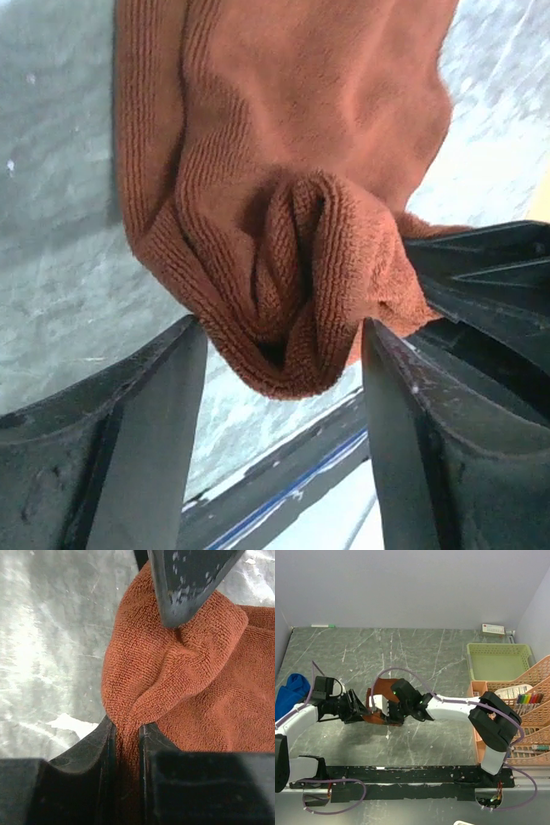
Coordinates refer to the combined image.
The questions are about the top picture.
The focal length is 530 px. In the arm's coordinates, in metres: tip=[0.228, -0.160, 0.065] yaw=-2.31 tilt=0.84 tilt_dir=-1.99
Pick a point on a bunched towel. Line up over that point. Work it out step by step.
Bunched towel: pixel (278, 125)
Where the gripper would land: (283, 323)
Offset right in the picture ≈ 0.039 m
Offset up in the picture ≈ 0.034 m
Picture right, in the arm's axes = (cos(yaw), sin(yaw)) = (cos(-2.31), sin(-2.31)) = (-0.674, -0.739)
Picture up, in the arm's axes = (-sin(yaw), cos(yaw)) = (0.739, -0.674)
Move = offset right × picture right + offset up × picture up = 0.039 × (-0.674, -0.739) + 0.034 × (0.739, -0.674) = (-0.001, -0.052) m
Goal = tip + move = (0.228, -0.160) + (-0.001, -0.052) = (0.227, -0.212) m
Length of the move = √((-0.001)² + (-0.052)²) = 0.052 m
Lined up before moving (within 0.02 m)? 0.052 ≥ 0.02, so no
